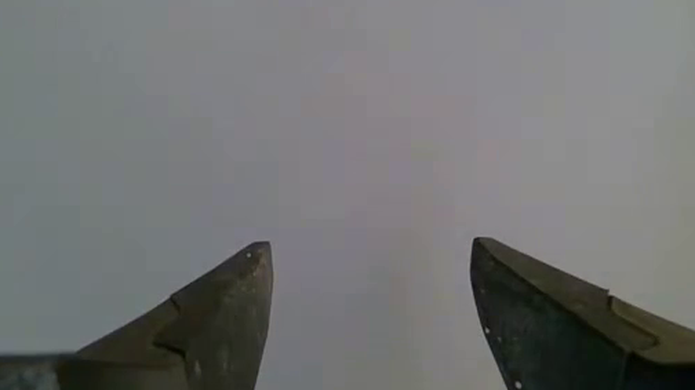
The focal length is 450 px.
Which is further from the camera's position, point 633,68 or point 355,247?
point 633,68

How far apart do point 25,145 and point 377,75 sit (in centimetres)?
16.6

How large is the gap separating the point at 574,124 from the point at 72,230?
0.24 m

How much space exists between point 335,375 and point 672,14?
0.813ft

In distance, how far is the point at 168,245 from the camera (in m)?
0.19

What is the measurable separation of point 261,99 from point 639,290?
0.19 m

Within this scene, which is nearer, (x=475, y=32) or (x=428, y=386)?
(x=428, y=386)

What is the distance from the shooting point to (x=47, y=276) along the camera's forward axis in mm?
186

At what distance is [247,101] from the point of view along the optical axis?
20.9 centimetres

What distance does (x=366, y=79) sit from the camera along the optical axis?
0.709 feet

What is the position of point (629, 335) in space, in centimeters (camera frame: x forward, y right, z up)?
(6.5, 3.9, -2.0)

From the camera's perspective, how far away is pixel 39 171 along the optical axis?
0.634 feet

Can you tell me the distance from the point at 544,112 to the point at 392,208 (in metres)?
0.09

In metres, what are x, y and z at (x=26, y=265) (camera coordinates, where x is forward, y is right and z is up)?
(0.186, -0.139, -0.030)

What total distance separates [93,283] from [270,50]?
133 millimetres

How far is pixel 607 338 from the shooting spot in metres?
0.06

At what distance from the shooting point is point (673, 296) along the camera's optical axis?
8.31 inches

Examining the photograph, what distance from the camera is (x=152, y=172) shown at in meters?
0.20

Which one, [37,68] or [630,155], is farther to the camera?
[630,155]

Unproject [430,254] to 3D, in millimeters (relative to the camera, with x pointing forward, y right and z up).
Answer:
(204, 37, -26)

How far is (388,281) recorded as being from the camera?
0.20 meters
